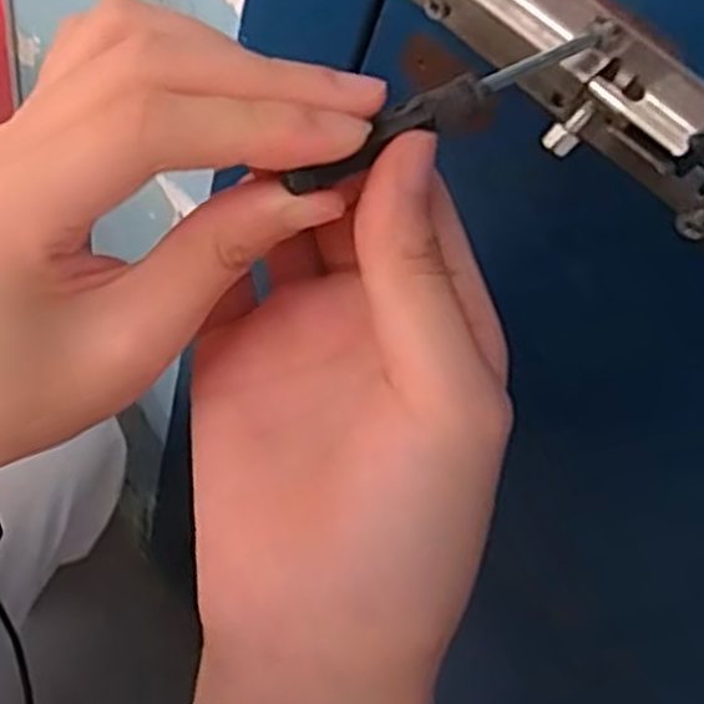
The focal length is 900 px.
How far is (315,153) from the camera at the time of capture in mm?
180

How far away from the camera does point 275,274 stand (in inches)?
9.59

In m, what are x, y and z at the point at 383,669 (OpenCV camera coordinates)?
(0.004, 0.062, 0.200)

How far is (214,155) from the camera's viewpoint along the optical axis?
174 mm

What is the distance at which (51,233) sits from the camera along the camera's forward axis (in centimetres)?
17.5

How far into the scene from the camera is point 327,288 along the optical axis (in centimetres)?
23.7

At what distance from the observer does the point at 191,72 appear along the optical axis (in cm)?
17.7

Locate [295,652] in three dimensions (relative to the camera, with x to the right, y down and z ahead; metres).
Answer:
(-0.014, 0.062, 0.206)

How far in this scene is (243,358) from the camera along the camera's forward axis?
0.237 meters

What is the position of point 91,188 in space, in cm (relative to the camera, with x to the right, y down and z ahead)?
(-5.2, -3.2, 17.2)

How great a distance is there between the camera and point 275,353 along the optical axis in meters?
0.236

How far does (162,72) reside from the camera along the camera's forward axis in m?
0.175
